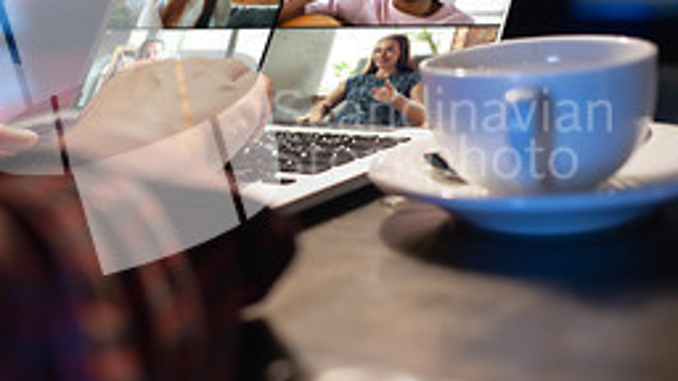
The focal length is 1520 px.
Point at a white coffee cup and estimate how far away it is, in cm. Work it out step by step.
Position in the image: (541, 109)
Opposite edges: (430, 123), (655, 96)
Size in pixels = √((655 - 430)² + (123 - 96)²) = 227 px
Real size ≈ 9.9 cm
Depth = focal length · real size / size in pixels = 1520 · 9.9 / 227 = 66.3 cm
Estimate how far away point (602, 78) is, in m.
0.653
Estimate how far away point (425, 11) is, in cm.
89.5
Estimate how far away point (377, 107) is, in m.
0.873
